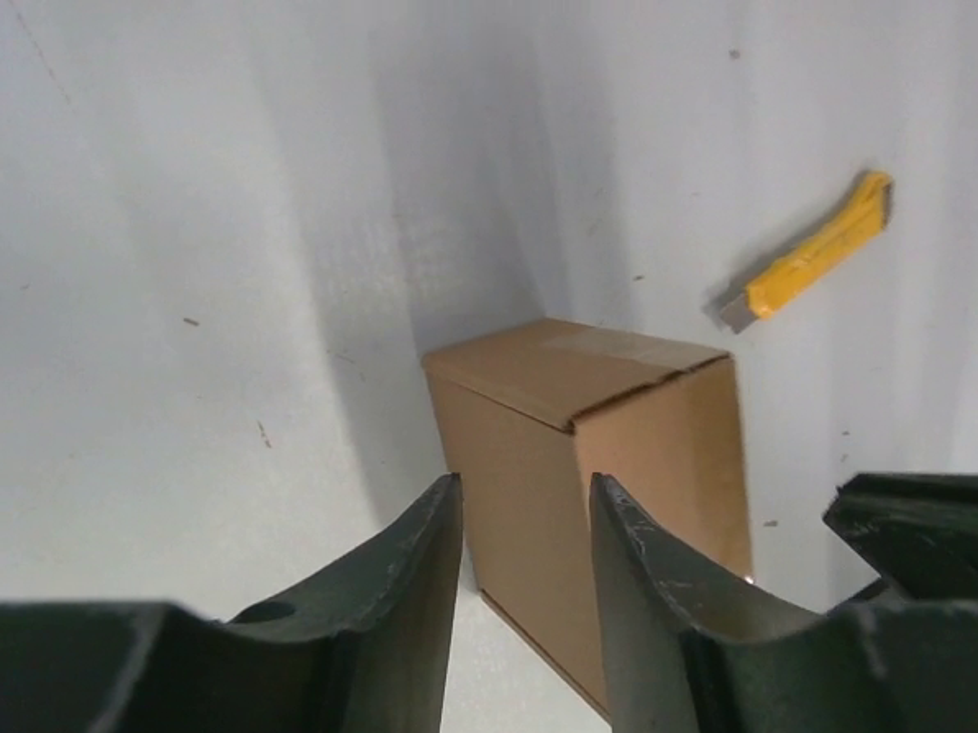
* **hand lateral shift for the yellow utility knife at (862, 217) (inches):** right 7
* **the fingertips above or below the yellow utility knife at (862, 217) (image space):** below
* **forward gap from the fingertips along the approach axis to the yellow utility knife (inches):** 9
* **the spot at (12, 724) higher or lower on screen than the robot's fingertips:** lower
